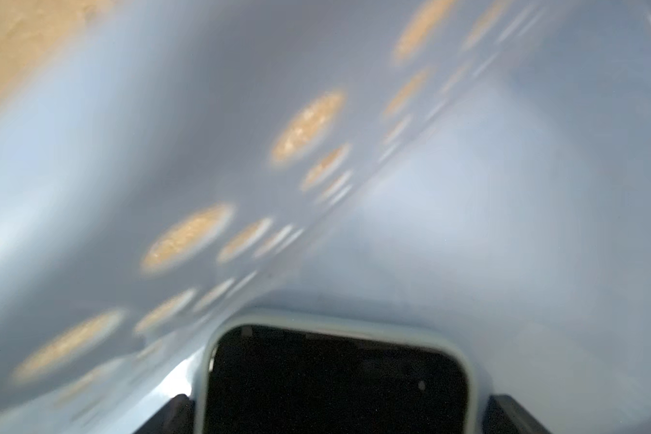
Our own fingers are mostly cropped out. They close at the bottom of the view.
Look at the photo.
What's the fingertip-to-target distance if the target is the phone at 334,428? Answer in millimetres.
8 millimetres
